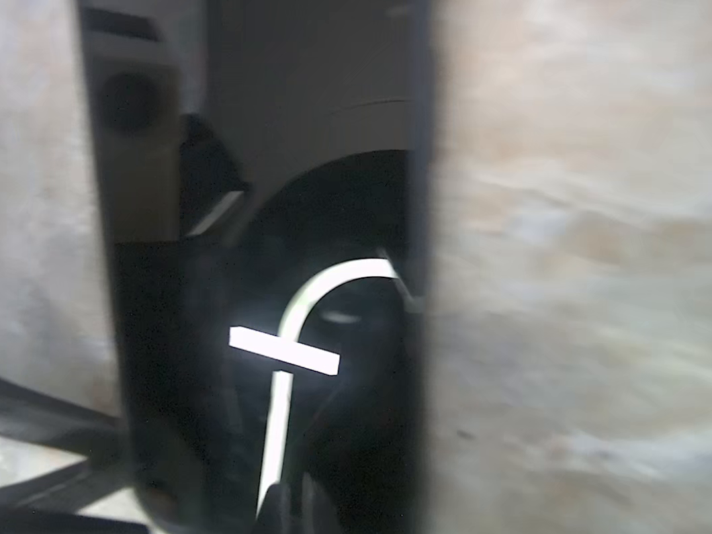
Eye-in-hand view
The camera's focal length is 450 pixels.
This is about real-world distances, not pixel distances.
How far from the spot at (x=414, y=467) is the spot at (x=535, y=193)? about 5.8 centimeters
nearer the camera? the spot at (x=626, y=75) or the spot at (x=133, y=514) the spot at (x=626, y=75)
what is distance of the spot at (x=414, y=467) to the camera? about 10.0 centimeters
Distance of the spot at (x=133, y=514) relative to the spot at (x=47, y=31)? about 12.4 centimeters
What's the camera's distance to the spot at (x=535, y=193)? about 8.5 centimeters
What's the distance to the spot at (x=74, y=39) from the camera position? about 10.2 centimeters
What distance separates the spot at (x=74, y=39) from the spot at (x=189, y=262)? about 5.9 centimeters
